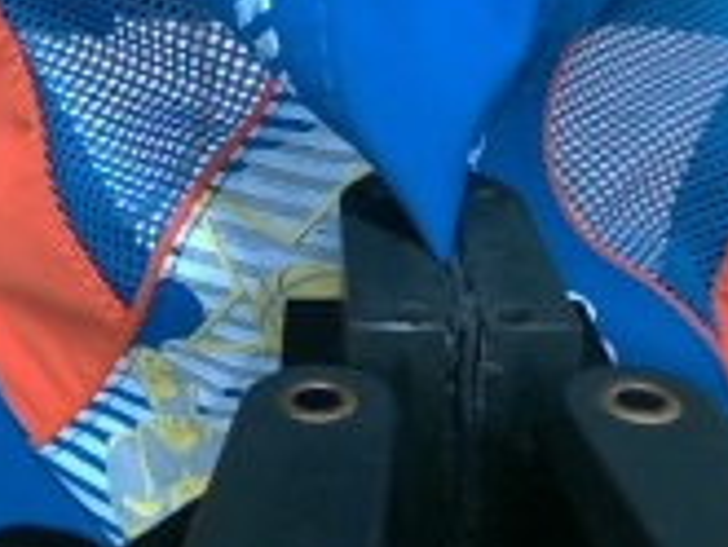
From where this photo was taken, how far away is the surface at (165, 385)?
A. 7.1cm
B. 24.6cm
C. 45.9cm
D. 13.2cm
D
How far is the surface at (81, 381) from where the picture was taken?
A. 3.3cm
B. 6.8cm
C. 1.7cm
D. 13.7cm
D
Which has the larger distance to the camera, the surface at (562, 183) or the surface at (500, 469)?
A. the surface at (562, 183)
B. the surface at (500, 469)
A
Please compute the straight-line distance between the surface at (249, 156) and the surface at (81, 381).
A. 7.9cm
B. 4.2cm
B
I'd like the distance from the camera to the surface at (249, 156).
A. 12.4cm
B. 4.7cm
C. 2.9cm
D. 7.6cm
A
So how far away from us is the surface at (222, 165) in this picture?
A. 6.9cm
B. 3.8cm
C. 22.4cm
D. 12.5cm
D
